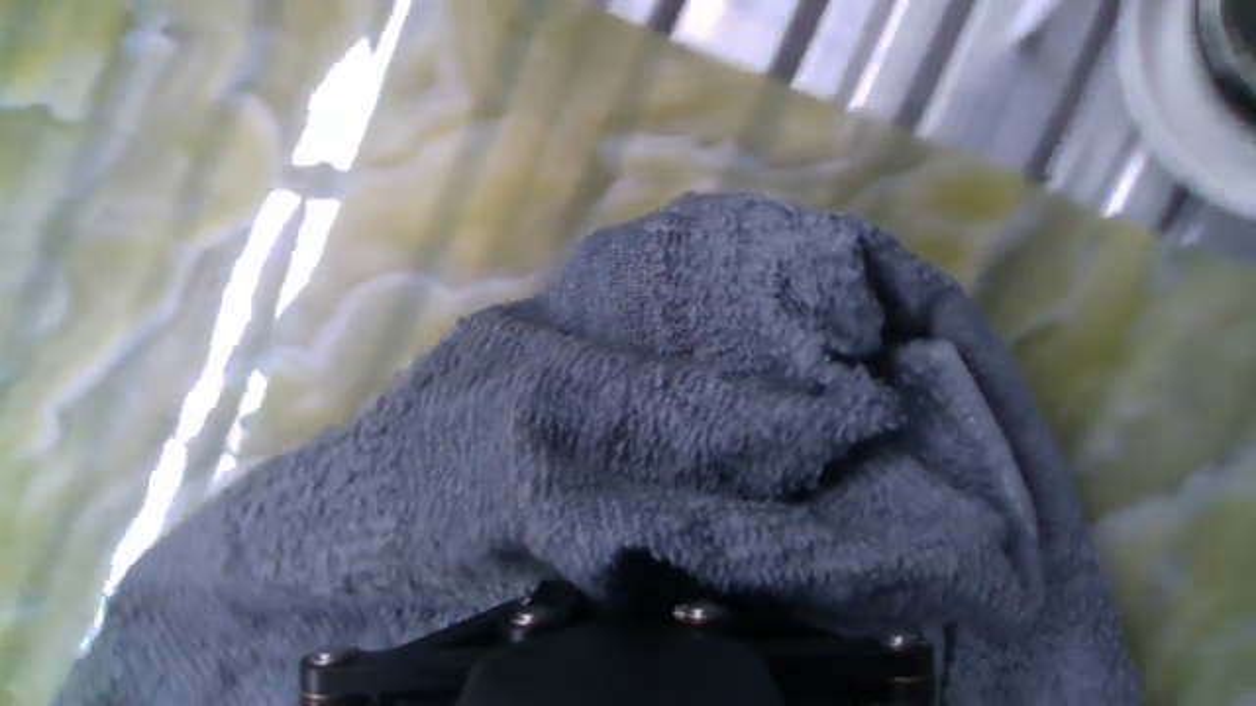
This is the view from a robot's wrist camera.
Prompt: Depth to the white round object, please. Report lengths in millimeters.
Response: approx. 234 mm

